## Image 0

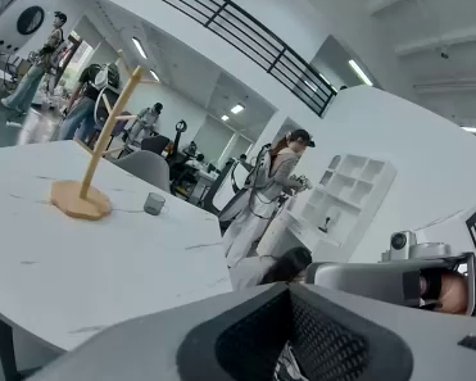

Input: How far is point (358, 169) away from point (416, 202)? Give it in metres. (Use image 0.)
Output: 0.83
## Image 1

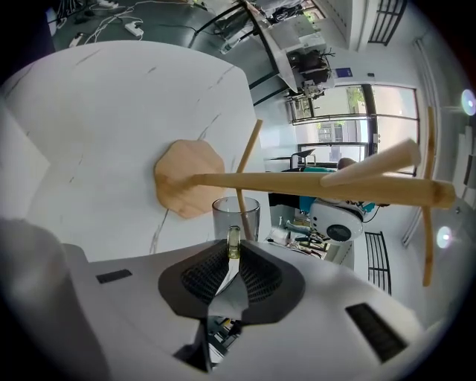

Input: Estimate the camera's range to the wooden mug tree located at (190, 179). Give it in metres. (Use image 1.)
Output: 0.21
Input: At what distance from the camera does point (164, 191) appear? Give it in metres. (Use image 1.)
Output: 0.18
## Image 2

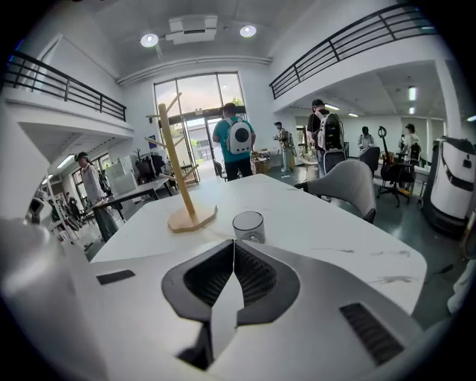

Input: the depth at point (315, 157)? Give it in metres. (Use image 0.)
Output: 3.33
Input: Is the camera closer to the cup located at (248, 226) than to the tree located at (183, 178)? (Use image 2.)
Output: Yes
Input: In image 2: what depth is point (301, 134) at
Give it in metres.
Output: 4.34
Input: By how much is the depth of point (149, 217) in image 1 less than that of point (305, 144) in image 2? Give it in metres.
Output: 4.34
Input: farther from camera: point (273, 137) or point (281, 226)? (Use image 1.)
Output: point (281, 226)
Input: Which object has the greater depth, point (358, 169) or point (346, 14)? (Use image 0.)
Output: point (346, 14)
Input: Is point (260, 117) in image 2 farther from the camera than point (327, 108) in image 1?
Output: Yes
